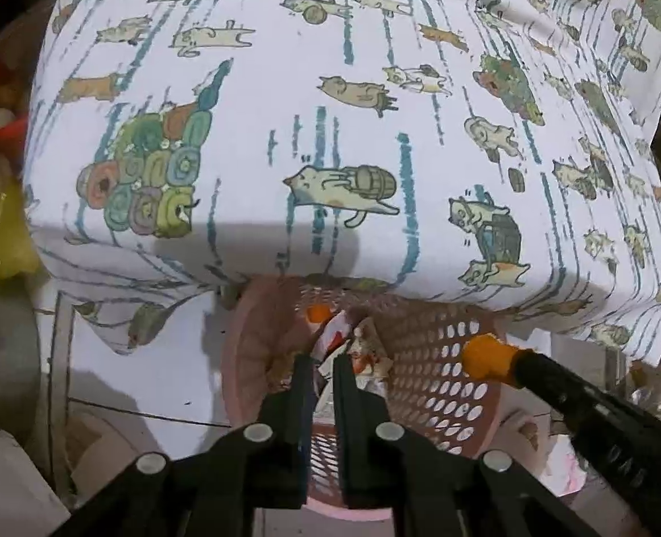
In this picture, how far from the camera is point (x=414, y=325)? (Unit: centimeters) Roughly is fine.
41 centimeters

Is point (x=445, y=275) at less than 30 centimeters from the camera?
yes

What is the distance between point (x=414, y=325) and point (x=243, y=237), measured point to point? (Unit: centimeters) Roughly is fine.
31 centimeters

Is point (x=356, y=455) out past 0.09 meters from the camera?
no

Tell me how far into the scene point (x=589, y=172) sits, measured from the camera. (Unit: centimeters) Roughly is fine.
21 centimeters

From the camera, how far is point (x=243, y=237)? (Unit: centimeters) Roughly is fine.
14 centimeters

